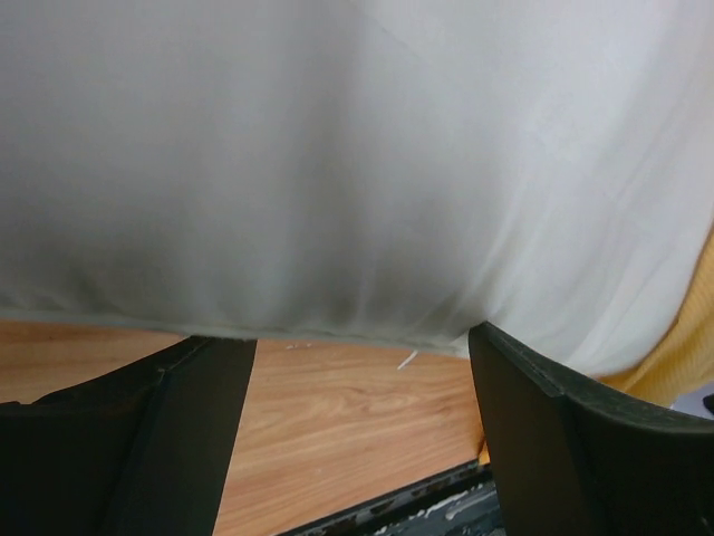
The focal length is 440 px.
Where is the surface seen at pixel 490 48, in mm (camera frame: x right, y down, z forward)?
(40, -70, 136)

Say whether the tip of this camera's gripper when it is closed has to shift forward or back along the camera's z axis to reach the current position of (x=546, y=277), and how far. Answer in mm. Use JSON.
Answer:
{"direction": "forward", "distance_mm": 38}

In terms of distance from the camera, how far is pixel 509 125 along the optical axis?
15.0 cm

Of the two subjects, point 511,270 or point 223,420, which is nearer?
point 223,420

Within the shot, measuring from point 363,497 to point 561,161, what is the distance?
0.735 ft

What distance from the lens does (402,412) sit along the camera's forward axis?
260 millimetres

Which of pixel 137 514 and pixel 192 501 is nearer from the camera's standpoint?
pixel 137 514

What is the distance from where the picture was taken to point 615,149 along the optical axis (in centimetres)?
18.6

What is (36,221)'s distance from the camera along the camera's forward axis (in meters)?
0.101

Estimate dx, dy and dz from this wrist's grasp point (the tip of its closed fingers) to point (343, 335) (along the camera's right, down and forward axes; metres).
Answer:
(-0.007, 0.004, 0.006)

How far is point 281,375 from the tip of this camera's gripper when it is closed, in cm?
6.5

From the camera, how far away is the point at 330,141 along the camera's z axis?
0.120 metres

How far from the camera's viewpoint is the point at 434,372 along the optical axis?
264 mm

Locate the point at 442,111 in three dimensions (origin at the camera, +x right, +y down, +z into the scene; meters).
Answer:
(0.024, -0.049, 0.134)

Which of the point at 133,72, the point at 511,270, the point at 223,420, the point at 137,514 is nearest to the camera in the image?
the point at 137,514

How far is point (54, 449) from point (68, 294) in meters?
0.076

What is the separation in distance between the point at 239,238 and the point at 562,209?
13.2 cm

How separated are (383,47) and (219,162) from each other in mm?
55

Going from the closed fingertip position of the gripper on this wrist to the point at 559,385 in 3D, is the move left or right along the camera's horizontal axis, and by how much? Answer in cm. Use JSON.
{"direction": "right", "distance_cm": 4.1}

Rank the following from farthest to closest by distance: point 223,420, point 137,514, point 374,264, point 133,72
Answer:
point 374,264 → point 223,420 → point 133,72 → point 137,514

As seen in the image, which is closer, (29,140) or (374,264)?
(29,140)

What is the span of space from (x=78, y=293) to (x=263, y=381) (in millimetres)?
92

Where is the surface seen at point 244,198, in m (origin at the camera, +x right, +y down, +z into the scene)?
(-0.032, -0.020, 0.116)

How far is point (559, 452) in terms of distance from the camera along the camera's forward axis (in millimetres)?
80

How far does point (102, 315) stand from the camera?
12.5 centimetres

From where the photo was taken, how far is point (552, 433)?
83mm

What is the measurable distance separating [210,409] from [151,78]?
0.260 feet
